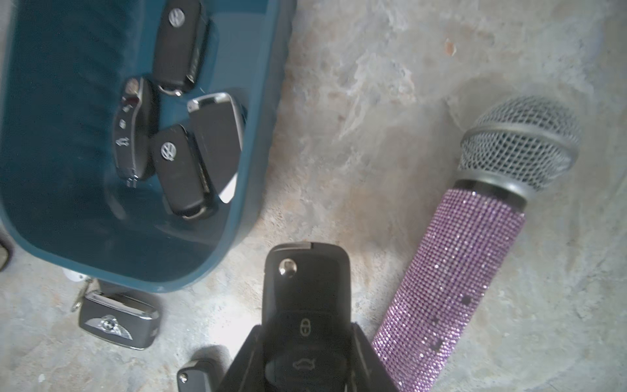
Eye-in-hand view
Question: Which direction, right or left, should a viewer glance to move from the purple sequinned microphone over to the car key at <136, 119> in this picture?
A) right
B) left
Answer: B) left

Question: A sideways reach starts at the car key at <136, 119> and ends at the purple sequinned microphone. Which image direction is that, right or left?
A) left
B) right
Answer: B) right

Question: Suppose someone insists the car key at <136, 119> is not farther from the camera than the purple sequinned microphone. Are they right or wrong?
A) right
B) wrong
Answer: B) wrong

